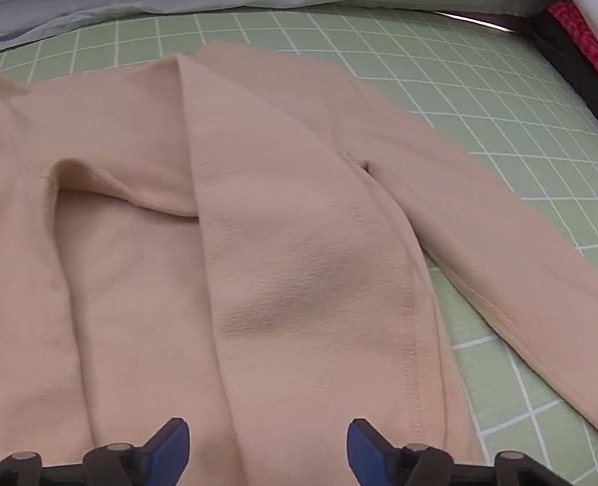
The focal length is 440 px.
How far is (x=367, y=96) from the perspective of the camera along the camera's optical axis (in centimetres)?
32.2

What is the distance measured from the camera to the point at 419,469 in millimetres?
83

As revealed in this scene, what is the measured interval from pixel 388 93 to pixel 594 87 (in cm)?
30.4

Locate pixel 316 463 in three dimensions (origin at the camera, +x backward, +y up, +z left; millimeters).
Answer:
(-156, -86, -8)

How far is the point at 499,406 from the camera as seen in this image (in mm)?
191

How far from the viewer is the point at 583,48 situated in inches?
15.91

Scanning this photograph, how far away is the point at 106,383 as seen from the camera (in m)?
0.162

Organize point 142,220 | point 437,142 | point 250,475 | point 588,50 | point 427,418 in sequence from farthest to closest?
1. point 588,50
2. point 437,142
3. point 142,220
4. point 427,418
5. point 250,475

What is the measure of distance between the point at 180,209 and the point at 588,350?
0.253m

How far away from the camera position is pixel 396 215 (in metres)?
0.222

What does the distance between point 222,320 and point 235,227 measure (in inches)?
1.60

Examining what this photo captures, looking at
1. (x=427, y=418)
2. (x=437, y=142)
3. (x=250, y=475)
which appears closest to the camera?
(x=250, y=475)

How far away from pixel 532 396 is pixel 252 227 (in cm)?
16.8

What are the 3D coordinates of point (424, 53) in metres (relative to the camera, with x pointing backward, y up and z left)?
(-0.396, 0.193, -0.125)

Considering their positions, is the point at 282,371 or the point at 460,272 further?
the point at 460,272

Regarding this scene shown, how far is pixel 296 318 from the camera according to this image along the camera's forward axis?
180 millimetres

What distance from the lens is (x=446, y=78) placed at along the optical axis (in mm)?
373

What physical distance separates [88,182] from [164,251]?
0.056m

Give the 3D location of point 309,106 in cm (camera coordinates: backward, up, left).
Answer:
(-30.1, 9.8, -0.8)

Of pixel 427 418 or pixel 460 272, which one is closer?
pixel 427 418

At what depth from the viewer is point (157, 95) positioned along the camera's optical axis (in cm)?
28.5

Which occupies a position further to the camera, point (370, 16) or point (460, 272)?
point (370, 16)

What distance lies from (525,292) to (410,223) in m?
0.086
